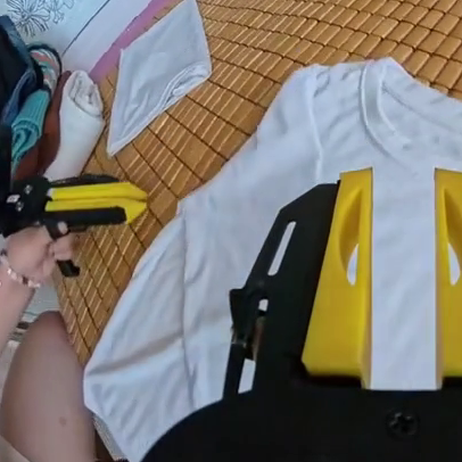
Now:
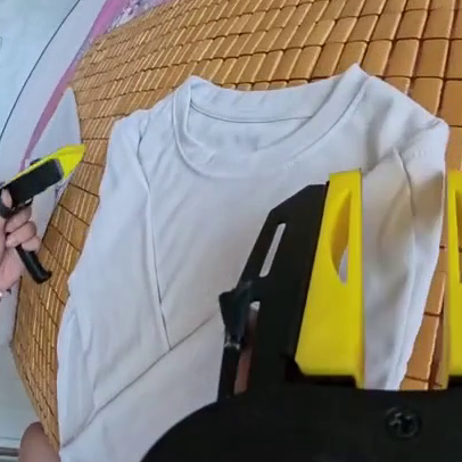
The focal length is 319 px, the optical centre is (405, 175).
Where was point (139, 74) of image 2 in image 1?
[299, 19]
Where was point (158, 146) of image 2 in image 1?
[335, 108]
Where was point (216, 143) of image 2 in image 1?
[411, 134]
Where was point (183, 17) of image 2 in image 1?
out of view
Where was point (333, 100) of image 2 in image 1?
out of view
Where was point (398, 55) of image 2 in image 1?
out of view
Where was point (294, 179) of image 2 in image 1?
out of view
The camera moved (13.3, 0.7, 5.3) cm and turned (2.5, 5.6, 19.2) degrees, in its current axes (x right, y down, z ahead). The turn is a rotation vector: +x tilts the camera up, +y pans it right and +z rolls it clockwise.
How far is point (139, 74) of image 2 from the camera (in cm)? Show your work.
In image 1: (299, 19)
Lens distortion: too large to triangulate
Estimated depth ~ 36.7 cm
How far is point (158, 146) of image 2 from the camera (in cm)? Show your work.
In image 1: (335, 108)
Lens distortion: too large to triangulate
Estimated depth ~ 27.1 cm
